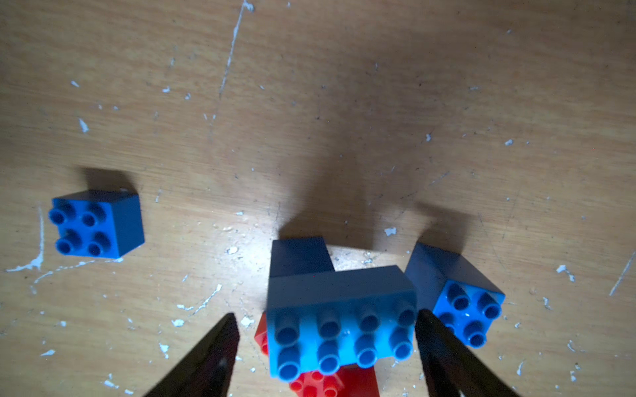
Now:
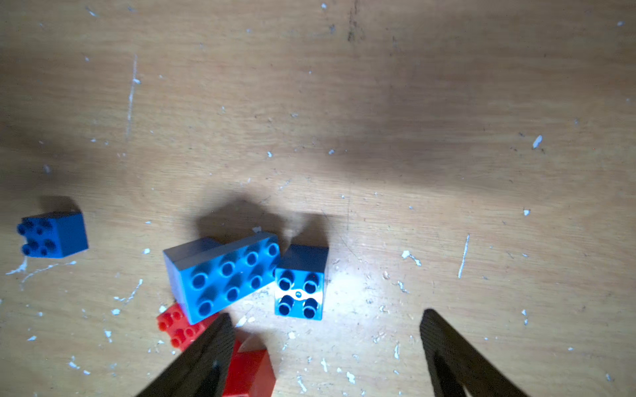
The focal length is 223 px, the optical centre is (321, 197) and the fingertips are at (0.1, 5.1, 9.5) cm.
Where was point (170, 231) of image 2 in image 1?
[270, 226]
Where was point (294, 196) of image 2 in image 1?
[448, 194]
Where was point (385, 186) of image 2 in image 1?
[562, 190]
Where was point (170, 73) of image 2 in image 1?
[303, 2]
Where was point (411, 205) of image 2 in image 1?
[583, 215]
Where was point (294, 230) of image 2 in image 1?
[437, 234]
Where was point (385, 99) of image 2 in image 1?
[593, 81]
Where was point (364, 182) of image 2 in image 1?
[538, 184]
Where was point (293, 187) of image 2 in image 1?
[450, 182]
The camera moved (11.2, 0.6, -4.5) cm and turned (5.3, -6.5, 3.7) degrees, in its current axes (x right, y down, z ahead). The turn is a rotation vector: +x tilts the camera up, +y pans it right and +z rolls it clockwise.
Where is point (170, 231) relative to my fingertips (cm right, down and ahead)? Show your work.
In image 1: (270, 226)
Lens distortion: small
Without the rotation = (270, 226) rotated by (-5.3, 6.5, -3.7) degrees = (298, 249)
Disparity in x = 298 - 170 = 128 px
Pixels from centre = 298 - 321 = -23 px
Depth = (focal length * move right - pixels from centre * move ahead) / disparity = (223 * 11.2 - (-23) * (-4.5)) / 128 = (2497.6 - 103.5) / 128 = 2394.1 / 128 = 18.7 cm
Right of the camera ~ -12.7 cm
Down from the camera ~ 2.7 cm
Offset = (right, down, depth) - fingertips = (-12.7, 2.7, 18.7) - (0.1, 5.1, 9.5) = (-12.8, -2.4, 9.2) cm
If I closed now, would that point be between the fingertips? no
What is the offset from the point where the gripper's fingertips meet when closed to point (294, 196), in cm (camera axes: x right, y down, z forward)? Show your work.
In image 1: (448, 194)
Lens distortion: small
Without the rotation = (448, 194) rotated by (-5.3, 6.5, -3.7) degrees = (484, 206)
Disparity in x = 484 - 294 = 190 px
Pixels from centre = 484 - 321 = 163 px
Depth = (focal length * move right - pixels from centre * move ahead) / disparity = (223 * 11.2 - 163 * (-4.5)) / 190 = (2497.6 - (-733.5)) / 190 = 3231.1 / 190 = 17.0 cm
Right of the camera = (x - centre x) * depth / focal length = (294 - 321) * 17.0 / 223 = -2.1 cm
Down from the camera = (y - centre y) * depth / focal length = (196 - 197) * 17.0 / 223 = -0.1 cm
Offset = (right, down, depth) - fingertips = (-2.1, -0.1, 17.0) - (0.1, 5.1, 9.5) = (-2.2, -5.2, 7.5) cm
If I closed now, would that point be between the fingertips? no
